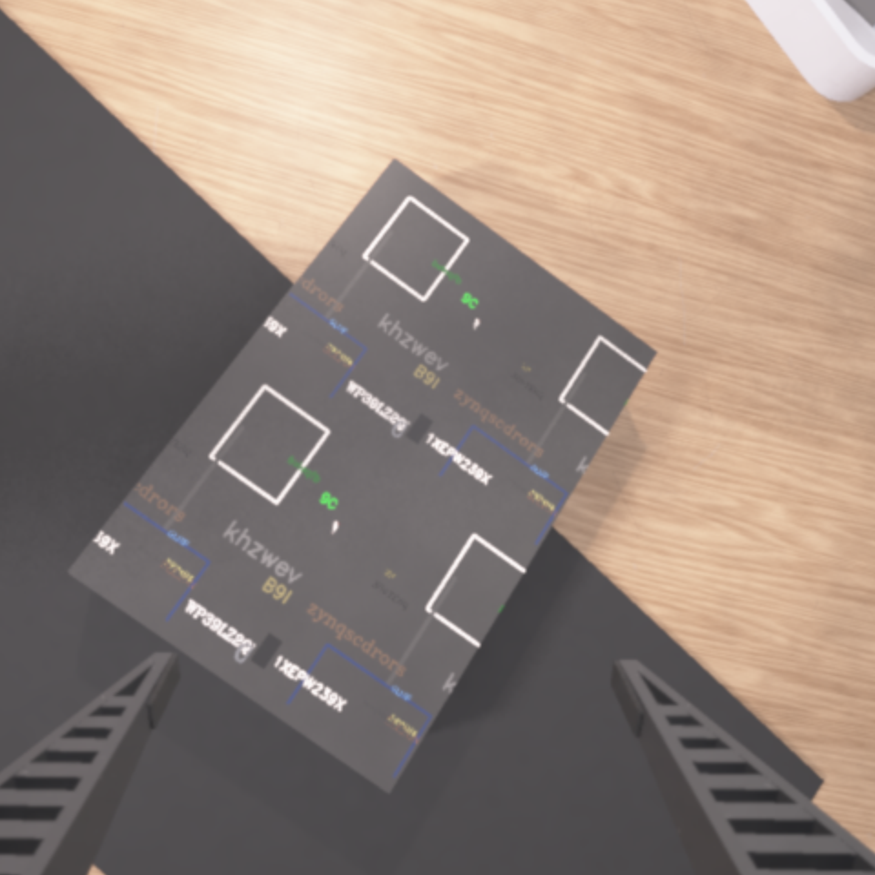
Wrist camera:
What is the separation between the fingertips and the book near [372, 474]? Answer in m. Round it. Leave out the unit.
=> 0.12
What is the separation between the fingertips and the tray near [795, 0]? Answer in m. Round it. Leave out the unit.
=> 0.42
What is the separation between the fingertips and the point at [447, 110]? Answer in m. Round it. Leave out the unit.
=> 0.29
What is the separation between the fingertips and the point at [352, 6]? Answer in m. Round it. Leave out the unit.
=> 0.33
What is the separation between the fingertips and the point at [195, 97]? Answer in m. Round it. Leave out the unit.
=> 0.29
